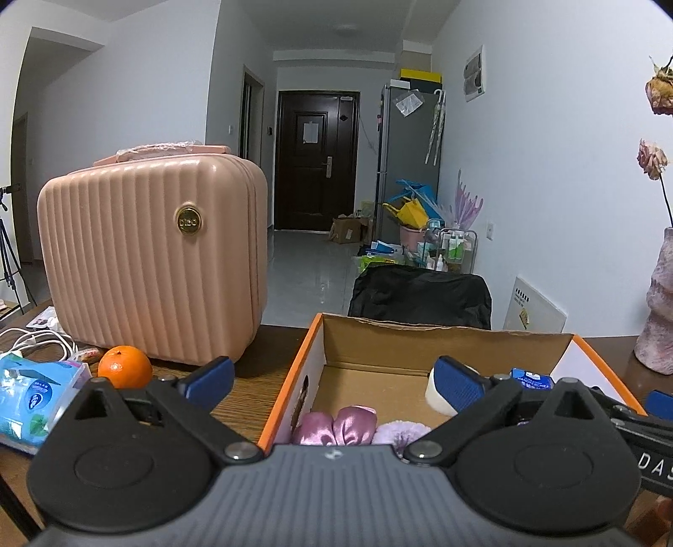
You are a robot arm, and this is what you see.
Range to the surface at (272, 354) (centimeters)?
About 38.7 cm.
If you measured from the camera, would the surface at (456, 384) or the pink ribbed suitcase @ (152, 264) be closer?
The surface at (456, 384) is closer to the camera.
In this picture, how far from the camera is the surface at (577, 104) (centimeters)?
73.7 cm or so.
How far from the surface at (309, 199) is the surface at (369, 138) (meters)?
About 1.267 m apart.
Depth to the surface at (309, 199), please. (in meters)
That's 4.538 m.
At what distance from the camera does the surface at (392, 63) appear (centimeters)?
About 352.9 cm.
